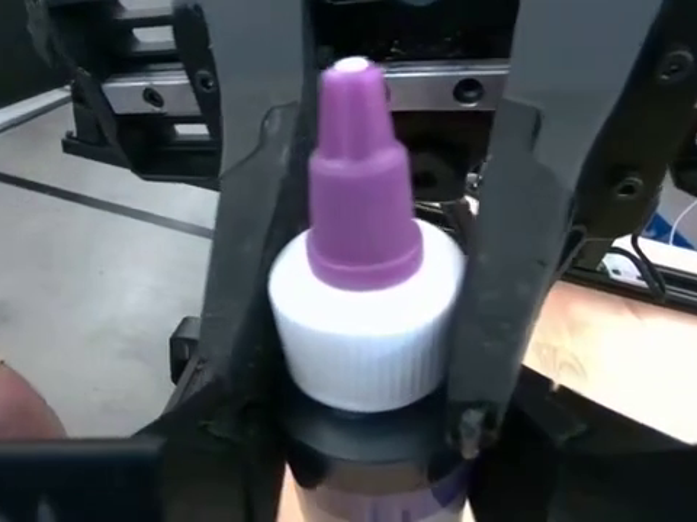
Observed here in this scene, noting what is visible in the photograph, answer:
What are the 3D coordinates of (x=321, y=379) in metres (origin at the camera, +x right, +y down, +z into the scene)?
(-0.004, 0.017, 0.067)

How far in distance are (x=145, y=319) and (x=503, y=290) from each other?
5.133ft

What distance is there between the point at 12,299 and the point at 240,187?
1675mm

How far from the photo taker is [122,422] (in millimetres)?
1172

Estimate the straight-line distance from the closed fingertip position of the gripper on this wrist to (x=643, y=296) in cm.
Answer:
59.6

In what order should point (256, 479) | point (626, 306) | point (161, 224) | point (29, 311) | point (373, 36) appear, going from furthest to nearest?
point (161, 224) → point (29, 311) → point (626, 306) → point (373, 36) → point (256, 479)

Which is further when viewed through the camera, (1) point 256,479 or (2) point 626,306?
(2) point 626,306

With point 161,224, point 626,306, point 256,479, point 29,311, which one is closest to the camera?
point 256,479

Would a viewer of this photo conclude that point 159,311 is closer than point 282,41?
No

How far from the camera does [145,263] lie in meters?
1.685

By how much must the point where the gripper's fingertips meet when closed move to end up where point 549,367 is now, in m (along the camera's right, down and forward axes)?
(0.184, 0.081, 0.342)

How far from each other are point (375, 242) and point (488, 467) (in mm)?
46

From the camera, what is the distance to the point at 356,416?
0.070 metres

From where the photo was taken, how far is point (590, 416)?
67 mm

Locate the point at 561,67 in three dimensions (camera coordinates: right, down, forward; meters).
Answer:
(0.031, -0.028, 0.070)

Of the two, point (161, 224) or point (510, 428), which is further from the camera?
point (161, 224)

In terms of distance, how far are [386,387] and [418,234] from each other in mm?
22

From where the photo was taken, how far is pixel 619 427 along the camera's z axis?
0.211ft

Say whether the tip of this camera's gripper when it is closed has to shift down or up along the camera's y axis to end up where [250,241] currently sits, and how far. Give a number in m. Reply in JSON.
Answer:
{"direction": "up", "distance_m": 0.022}

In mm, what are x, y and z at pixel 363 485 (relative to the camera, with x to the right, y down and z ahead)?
(2, 34, 70)

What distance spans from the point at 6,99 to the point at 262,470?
10.050 ft

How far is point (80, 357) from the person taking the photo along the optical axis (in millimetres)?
1292

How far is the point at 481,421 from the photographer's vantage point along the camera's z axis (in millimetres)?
67

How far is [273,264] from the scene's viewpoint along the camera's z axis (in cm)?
7.8

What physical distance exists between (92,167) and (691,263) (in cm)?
224.2

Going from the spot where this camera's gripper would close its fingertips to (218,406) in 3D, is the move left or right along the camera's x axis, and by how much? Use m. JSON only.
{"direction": "left", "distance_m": 0.022}

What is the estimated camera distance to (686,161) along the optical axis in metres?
0.115
